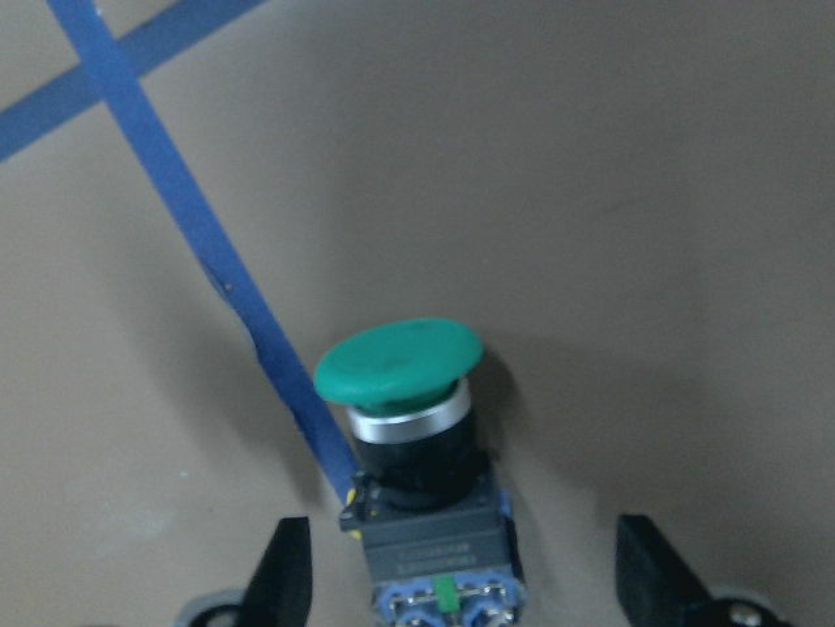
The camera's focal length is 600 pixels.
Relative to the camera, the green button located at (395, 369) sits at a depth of 0.13 m.
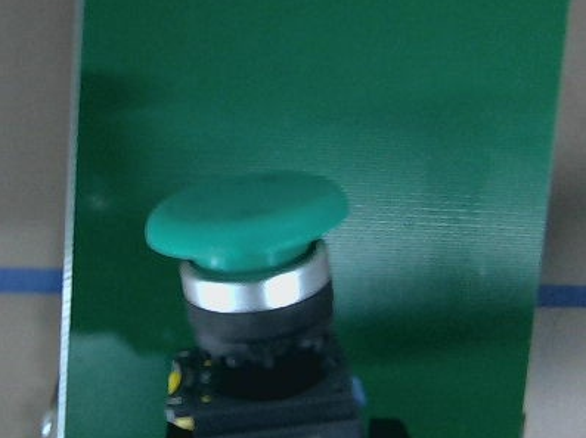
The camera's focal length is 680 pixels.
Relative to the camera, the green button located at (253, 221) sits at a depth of 0.14 m.
